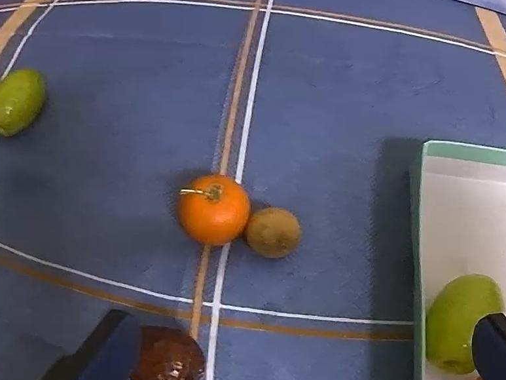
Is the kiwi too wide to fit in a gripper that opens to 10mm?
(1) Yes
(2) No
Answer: 1
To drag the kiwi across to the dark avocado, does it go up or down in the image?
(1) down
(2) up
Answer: 1
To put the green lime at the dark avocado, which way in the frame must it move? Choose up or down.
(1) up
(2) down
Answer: 2
